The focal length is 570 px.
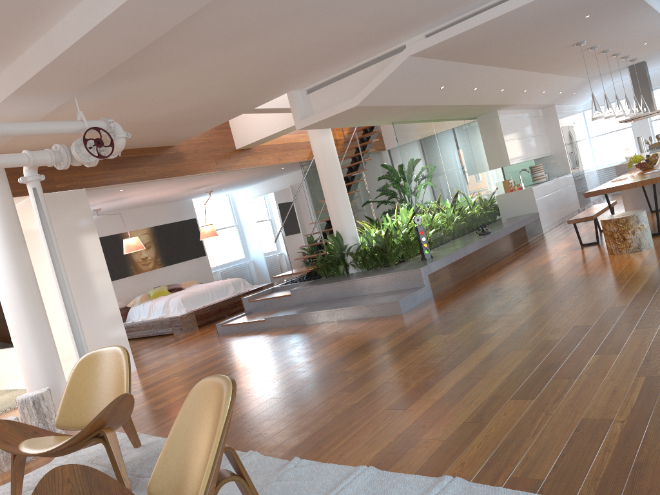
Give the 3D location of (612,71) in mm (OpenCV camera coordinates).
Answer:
(5452, -3388, 11026)

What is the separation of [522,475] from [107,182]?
6153mm

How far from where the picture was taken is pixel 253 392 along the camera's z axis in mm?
4565

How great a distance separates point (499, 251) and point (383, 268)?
2.53 meters

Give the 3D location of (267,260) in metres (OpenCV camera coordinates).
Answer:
(-1.46, 0.29, 13.28)

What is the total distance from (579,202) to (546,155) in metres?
1.23

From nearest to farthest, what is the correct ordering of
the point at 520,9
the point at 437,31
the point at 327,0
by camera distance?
1. the point at 327,0
2. the point at 520,9
3. the point at 437,31

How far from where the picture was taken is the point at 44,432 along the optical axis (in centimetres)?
356

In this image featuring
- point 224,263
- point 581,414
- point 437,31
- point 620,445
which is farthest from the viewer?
point 224,263

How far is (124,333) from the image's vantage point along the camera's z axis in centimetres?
689

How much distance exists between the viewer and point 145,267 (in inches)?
447

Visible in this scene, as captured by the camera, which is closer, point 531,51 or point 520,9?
point 520,9

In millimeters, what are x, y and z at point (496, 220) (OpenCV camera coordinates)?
(2975, -489, 10205)

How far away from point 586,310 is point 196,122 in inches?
187

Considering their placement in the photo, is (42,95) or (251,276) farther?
(251,276)

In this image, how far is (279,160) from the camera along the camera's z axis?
952 centimetres

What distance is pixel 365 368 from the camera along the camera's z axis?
4425 mm

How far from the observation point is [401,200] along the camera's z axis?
11033 mm

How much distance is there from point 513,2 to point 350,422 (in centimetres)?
378

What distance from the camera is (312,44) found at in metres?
5.03

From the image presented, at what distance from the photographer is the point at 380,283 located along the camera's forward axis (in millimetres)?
6943

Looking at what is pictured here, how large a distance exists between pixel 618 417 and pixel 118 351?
2.95 metres
